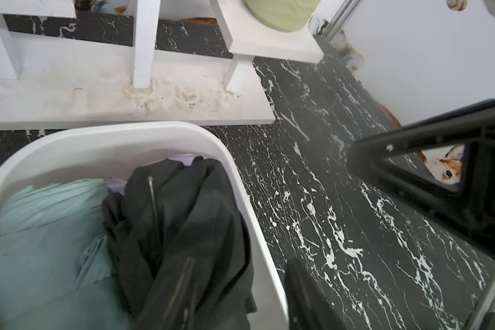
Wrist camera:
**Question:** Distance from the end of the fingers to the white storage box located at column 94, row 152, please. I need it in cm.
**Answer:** 15.5

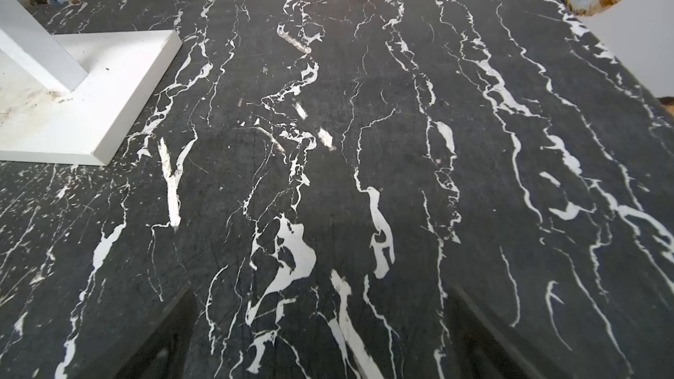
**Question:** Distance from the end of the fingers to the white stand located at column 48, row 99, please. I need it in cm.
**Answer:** 30.4

